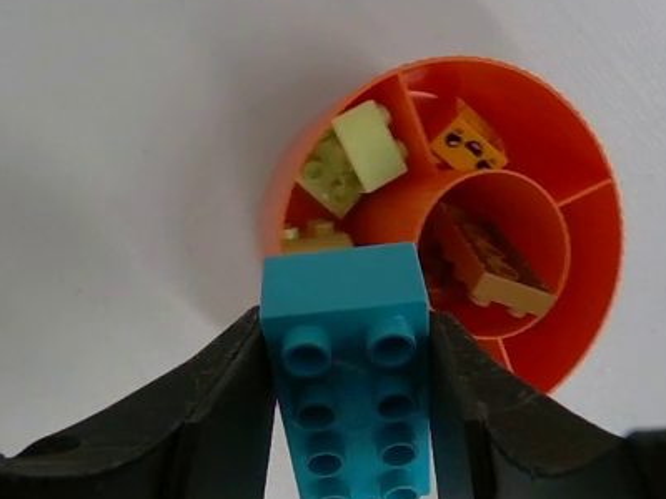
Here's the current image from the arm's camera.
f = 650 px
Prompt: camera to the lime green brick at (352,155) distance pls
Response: 25 cm, roughly.

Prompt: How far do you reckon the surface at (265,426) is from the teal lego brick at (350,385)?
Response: That's roughly 2 cm.

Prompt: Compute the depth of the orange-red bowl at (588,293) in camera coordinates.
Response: I'd say 28 cm.

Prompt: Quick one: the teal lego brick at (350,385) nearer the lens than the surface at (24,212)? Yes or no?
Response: yes

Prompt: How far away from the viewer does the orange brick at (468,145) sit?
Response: Somewhere near 28 cm.

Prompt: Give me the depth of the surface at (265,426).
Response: I'd estimate 13 cm.

